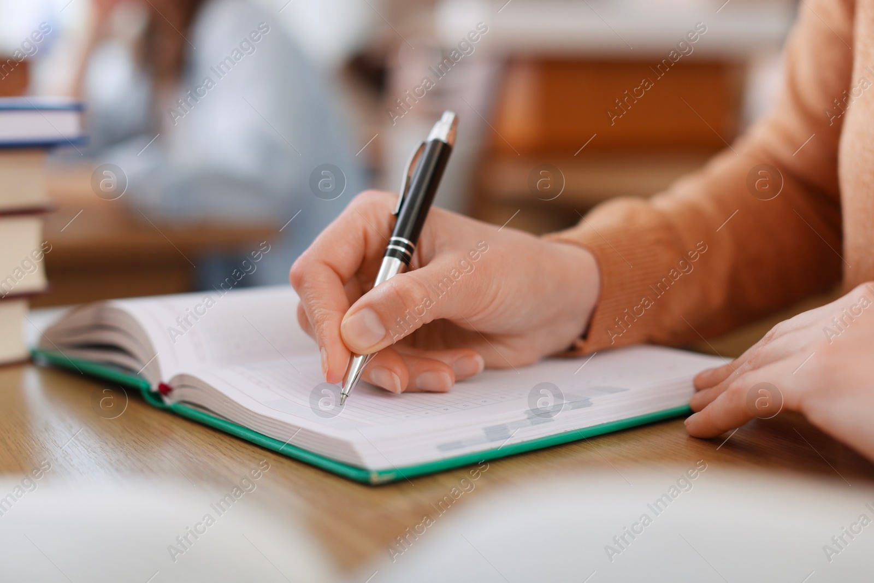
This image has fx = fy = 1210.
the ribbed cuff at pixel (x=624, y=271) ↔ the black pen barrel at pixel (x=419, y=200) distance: 11.8 cm
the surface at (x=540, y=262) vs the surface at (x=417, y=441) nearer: the surface at (x=417, y=441)
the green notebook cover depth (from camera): 42.3 cm
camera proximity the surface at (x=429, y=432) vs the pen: the surface at (x=429, y=432)
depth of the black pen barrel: 50.6 cm
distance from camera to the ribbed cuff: 56.9 cm
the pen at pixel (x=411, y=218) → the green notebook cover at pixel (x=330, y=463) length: 12.2 cm
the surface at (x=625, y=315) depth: 56.7 cm
